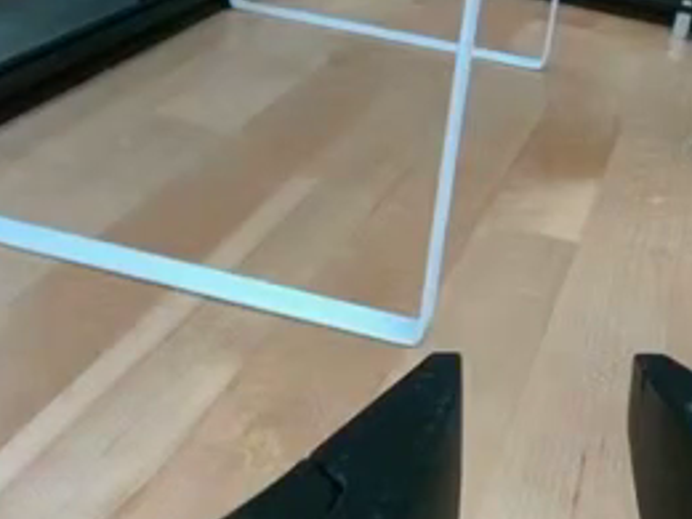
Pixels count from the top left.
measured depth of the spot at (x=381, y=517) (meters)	0.065
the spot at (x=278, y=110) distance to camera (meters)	0.492
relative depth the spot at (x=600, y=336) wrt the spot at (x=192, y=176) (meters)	-0.085
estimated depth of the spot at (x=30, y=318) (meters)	0.333
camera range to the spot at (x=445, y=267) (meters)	0.373
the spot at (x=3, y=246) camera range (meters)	0.369
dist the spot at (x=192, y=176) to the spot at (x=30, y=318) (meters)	0.117
